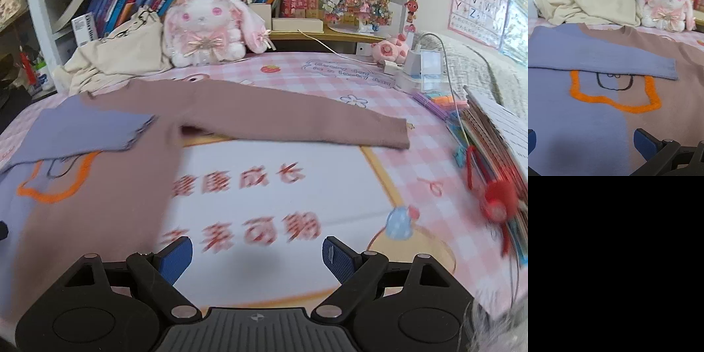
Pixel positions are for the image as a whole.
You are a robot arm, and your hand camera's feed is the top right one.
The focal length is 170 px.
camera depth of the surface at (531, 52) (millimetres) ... 282
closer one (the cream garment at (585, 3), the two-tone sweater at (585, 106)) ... two-tone sweater
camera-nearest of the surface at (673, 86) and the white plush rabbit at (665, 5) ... surface at (673, 86)
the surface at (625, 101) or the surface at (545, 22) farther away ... surface at (545, 22)
